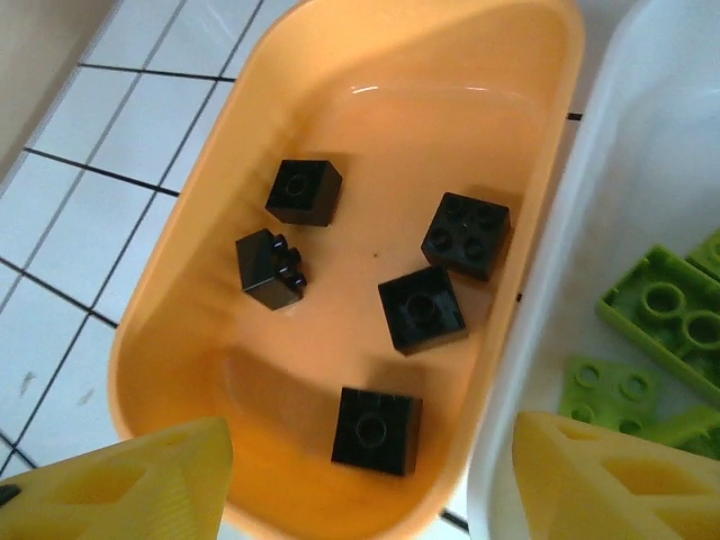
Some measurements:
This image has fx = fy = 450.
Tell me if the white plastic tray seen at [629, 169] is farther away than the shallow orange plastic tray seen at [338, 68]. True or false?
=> False
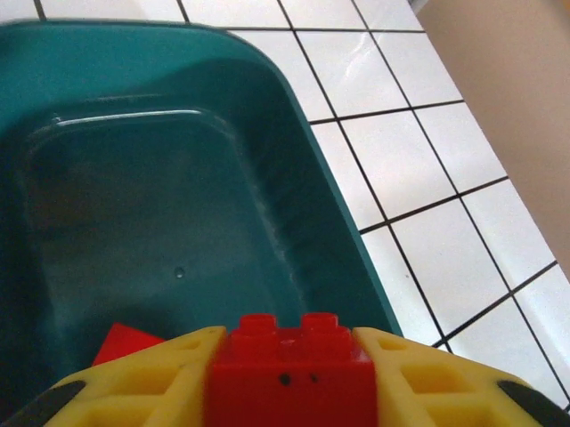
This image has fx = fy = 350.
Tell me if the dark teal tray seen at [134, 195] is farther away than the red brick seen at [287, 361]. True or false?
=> True
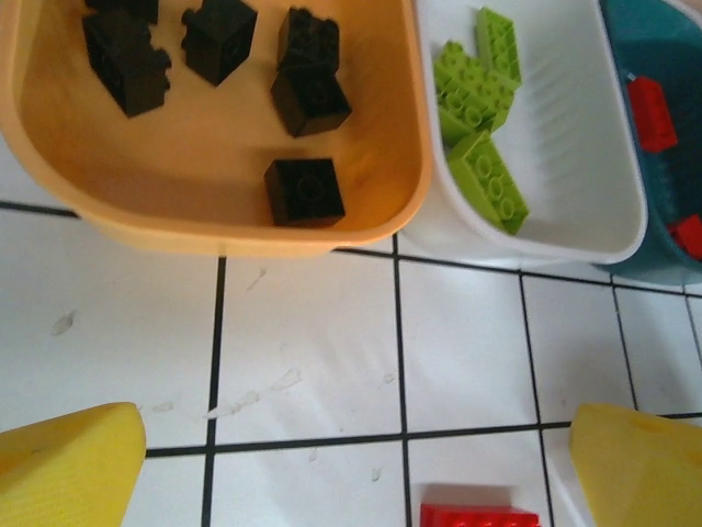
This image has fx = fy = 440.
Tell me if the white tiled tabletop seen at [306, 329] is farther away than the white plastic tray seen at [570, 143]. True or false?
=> False
